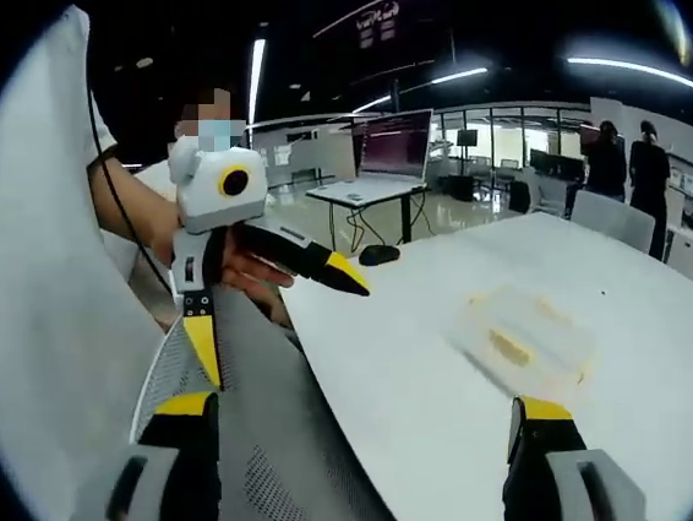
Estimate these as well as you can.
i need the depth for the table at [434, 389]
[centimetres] Roughly 27.2 centimetres.
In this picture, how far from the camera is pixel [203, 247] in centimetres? About 19.0 centimetres from the camera.
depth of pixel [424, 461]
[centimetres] Roughly 18.8 centimetres.
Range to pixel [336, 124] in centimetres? It's 499.0 centimetres away.
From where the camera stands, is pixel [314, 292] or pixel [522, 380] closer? Going with pixel [522, 380].
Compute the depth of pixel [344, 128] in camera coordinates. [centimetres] Approximately 504.2 centimetres.
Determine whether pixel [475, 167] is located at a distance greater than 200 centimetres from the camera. yes
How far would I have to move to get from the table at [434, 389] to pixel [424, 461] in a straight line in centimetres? Approximately 9.9 centimetres.
